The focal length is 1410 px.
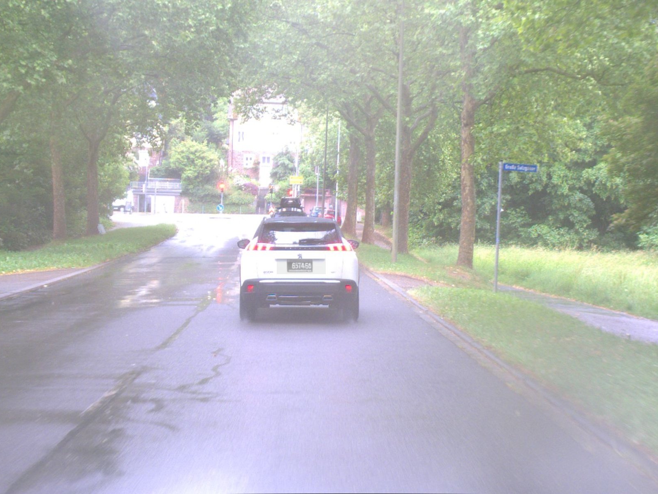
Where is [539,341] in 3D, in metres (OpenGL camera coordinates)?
(2.43, -1.08, -16.24)

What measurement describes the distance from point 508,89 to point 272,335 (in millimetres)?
24006

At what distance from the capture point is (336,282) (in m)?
19.7

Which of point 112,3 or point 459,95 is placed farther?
point 459,95

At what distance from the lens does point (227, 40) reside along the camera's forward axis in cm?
4749

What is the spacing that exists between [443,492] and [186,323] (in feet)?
40.0

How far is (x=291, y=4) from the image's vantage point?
4285cm

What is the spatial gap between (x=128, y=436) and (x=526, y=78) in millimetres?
28095

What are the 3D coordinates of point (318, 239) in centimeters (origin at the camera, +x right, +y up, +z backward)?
(-16, 10, -1979)

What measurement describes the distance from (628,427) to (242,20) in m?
34.5

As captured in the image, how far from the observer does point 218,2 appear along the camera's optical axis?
133ft

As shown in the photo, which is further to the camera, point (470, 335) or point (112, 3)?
point (112, 3)

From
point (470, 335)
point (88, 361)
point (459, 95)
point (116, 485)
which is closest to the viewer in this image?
point (116, 485)

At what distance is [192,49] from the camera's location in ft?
142

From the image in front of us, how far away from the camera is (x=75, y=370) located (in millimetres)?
13777

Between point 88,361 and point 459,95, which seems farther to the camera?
point 459,95

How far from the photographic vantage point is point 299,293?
1977 cm

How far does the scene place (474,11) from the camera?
3719cm

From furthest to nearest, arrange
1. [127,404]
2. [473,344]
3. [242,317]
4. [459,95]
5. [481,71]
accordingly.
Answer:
1. [459,95]
2. [481,71]
3. [242,317]
4. [473,344]
5. [127,404]

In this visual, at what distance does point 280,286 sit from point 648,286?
27869 millimetres

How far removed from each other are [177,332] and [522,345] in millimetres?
4771

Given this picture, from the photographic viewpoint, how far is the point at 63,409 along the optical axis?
1082 cm

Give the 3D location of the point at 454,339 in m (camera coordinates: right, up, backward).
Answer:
(1.56, -1.14, -17.45)
